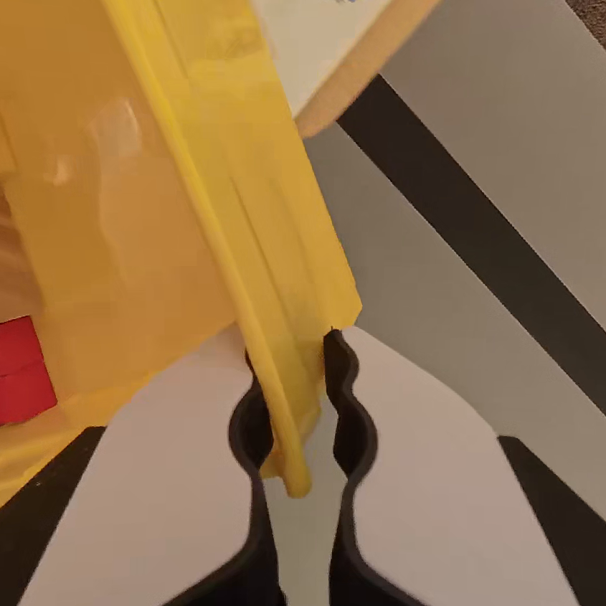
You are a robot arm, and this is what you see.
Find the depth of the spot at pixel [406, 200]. 470 millimetres
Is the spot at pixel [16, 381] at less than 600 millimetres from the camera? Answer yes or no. yes
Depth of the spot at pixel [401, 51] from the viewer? 465 millimetres
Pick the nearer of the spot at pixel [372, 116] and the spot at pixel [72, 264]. the spot at pixel [72, 264]
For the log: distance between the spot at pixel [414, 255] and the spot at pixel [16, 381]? 323 millimetres
